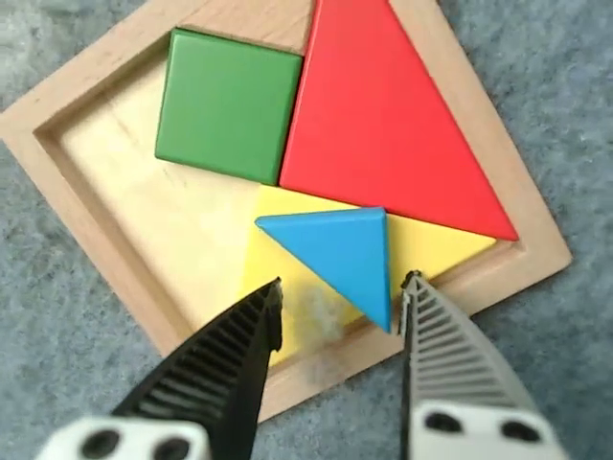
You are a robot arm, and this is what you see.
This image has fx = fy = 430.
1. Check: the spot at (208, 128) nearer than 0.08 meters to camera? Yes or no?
No
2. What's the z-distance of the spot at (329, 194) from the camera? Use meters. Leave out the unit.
0.119
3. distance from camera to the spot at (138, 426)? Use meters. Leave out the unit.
0.074
